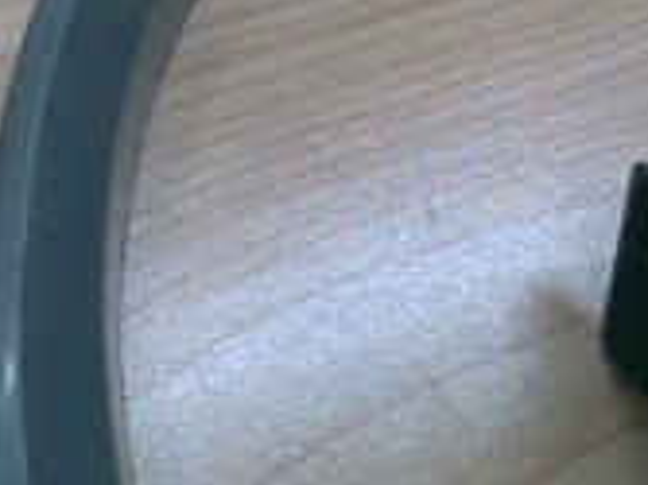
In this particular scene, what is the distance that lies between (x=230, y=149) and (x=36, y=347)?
0.052m

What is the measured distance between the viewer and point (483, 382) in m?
0.106

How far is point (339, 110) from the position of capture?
0.389 feet

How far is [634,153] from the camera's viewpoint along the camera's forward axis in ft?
0.402

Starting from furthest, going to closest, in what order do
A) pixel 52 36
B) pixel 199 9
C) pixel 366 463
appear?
pixel 199 9 → pixel 366 463 → pixel 52 36

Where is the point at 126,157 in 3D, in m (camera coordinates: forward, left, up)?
(0.084, 0.020, 0.009)

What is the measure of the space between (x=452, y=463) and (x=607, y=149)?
49 mm

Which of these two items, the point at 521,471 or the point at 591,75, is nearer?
the point at 521,471

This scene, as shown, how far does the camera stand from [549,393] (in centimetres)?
10.7

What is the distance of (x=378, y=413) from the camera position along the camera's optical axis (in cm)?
10.3

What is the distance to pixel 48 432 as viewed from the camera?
2.65 inches

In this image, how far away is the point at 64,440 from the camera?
68 millimetres

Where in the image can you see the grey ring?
(44,296)

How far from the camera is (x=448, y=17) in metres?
0.128

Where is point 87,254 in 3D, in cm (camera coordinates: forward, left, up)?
(7.5, 2.2, -0.1)

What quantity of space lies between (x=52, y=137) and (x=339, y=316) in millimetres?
45

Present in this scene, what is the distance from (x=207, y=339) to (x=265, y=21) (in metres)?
0.049

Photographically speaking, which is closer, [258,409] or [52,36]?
[52,36]
